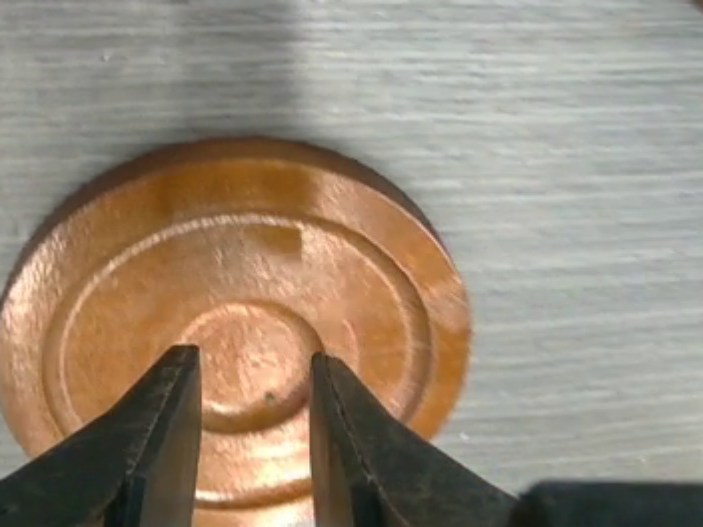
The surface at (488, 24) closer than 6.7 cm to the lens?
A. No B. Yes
A
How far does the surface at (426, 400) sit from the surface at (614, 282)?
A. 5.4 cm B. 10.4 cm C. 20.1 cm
A
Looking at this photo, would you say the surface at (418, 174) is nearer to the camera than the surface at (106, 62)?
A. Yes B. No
B
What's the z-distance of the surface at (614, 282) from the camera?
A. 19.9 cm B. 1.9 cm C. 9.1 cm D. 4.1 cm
A
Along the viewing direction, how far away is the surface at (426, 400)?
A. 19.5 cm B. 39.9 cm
A
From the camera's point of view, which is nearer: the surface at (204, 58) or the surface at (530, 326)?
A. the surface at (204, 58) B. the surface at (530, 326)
A
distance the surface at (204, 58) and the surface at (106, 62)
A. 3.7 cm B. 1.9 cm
B
